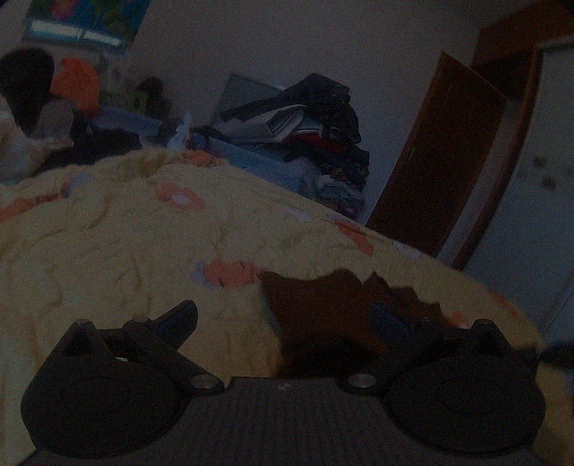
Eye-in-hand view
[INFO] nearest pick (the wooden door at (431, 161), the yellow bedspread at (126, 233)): The yellow bedspread
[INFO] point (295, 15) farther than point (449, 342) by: 1.76 m
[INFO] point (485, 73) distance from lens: 1.66 m
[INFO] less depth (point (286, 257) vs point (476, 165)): Point (286, 257)
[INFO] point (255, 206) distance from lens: 0.51 m
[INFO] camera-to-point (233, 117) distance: 2.01 m
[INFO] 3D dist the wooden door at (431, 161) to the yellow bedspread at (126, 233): 2.62 m
